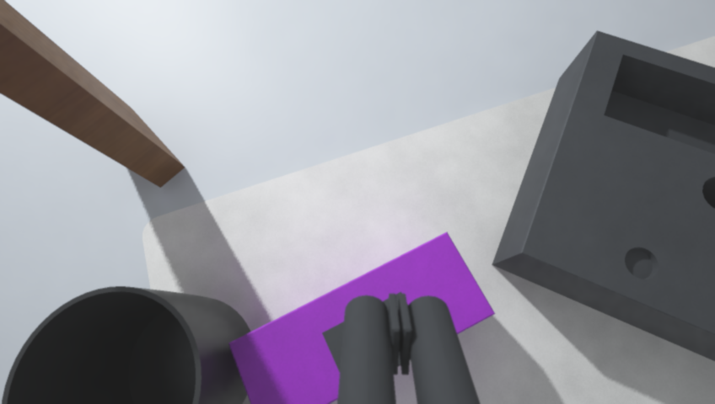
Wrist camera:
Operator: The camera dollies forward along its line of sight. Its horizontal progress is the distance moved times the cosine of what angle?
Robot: 73 degrees
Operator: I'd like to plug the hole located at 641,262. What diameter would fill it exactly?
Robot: 1.6 centimeters
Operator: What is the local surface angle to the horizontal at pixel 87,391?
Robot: 89 degrees
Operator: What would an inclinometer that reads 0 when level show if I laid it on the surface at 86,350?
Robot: 89 degrees
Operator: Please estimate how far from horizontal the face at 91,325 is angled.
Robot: 89 degrees
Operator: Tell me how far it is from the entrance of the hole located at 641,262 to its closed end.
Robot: 0.4 centimeters
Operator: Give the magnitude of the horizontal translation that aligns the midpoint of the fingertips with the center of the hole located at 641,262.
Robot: 12.8 centimeters
